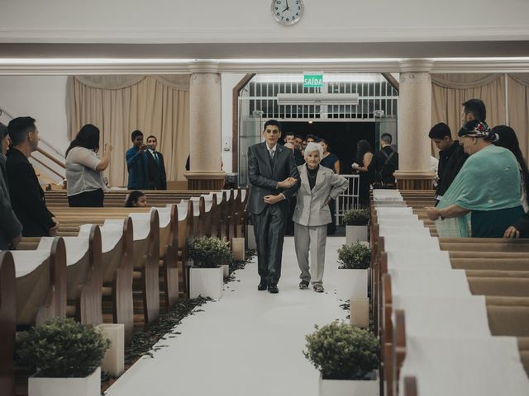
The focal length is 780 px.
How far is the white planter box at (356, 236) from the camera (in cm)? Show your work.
Edge pixels: (345, 234), (368, 234)
Real size ~ 28.1 cm
Apparent size = 368 - 345 = 23 px
Depth = focal length * real size / apparent size = 780 * 28.1 / 23 = 953.0 cm
